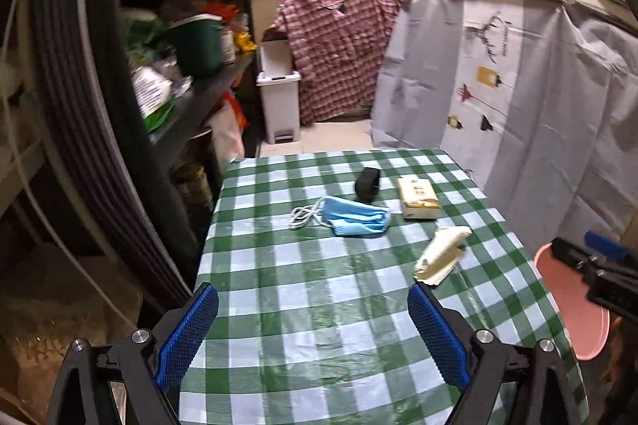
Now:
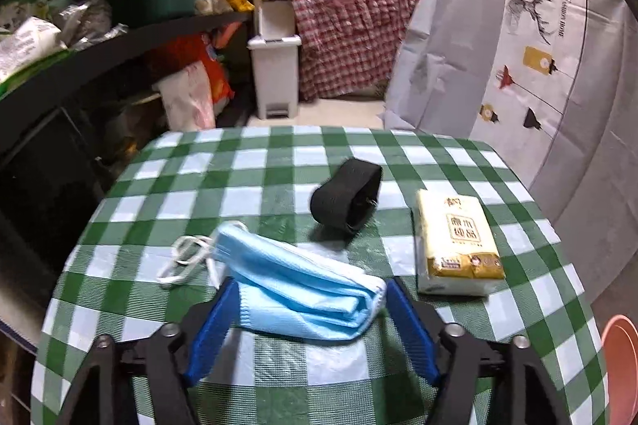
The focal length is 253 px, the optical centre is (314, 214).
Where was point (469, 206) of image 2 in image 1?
[422, 182]
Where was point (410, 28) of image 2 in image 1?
[387, 55]
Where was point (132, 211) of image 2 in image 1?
[249, 202]
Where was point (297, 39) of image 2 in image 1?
[297, 75]
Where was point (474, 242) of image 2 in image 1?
[424, 195]
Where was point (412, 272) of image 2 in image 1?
[400, 212]
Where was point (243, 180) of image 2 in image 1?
[311, 182]
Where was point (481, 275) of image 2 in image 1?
[428, 206]
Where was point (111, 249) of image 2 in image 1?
[246, 221]
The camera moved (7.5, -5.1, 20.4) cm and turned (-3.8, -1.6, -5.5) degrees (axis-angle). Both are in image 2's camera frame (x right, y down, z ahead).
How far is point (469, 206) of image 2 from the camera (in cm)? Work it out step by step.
In image 1: (422, 182)
Lens distortion: too large to triangulate
Depth by eye: about 15.4 cm
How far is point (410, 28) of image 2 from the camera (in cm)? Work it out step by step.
In image 1: (387, 55)
Lens distortion: too large to triangulate
Depth by eye: about 78.1 cm
